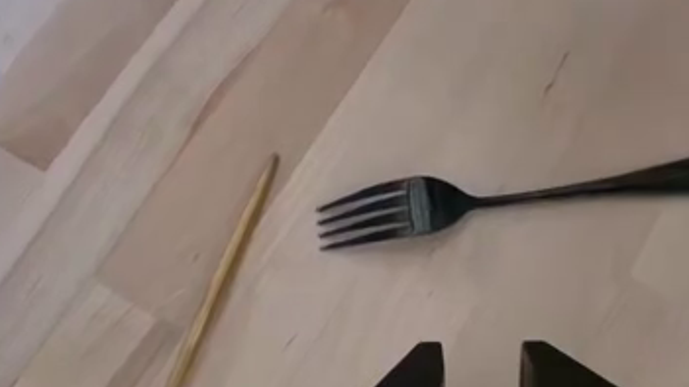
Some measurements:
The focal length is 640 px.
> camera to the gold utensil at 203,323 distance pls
Its depth is about 259mm.
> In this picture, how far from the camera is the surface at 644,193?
The surface at 644,193 sits about 252mm away.
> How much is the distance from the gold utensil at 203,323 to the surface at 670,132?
About 210mm.
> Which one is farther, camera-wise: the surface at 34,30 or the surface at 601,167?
The surface at 34,30, by depth.
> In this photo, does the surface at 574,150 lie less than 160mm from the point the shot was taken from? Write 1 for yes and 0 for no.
0
